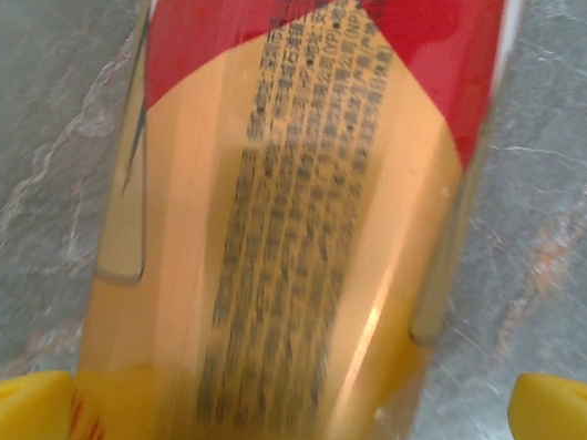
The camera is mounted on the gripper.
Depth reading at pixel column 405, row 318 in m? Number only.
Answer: 0.064
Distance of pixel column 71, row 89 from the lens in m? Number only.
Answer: 0.124
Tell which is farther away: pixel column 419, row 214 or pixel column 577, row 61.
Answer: pixel column 577, row 61
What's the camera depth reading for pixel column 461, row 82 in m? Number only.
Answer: 0.063
